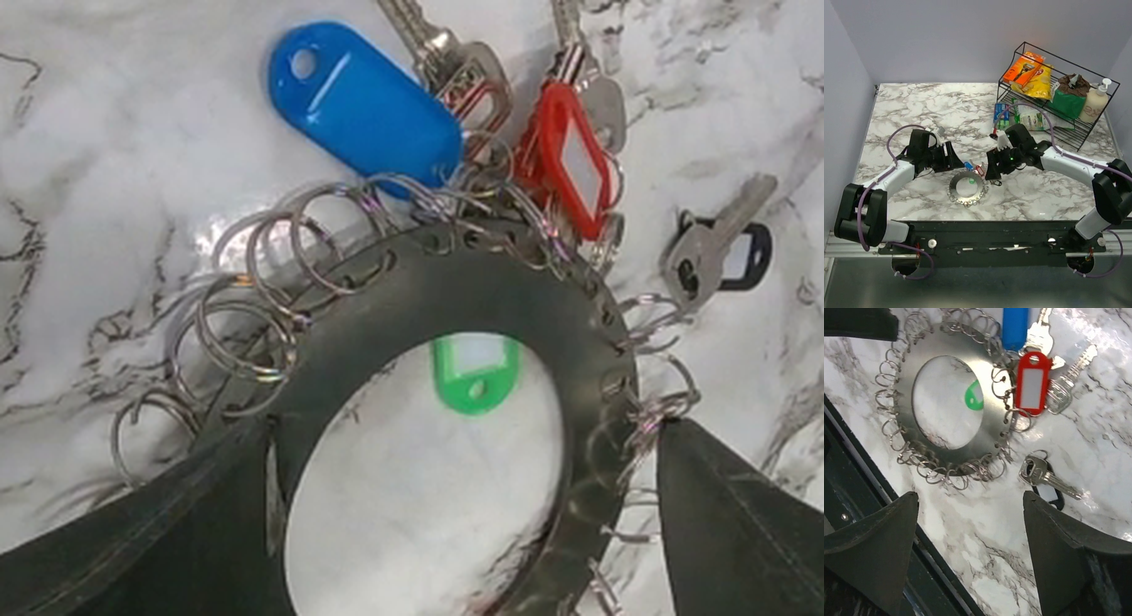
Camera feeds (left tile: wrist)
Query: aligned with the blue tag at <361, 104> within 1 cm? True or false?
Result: False.
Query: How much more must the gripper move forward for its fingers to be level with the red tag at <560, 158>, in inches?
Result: 3.4 in.
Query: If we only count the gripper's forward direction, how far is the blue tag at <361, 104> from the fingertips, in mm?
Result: 77 mm.
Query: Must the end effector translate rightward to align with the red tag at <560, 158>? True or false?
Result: True.
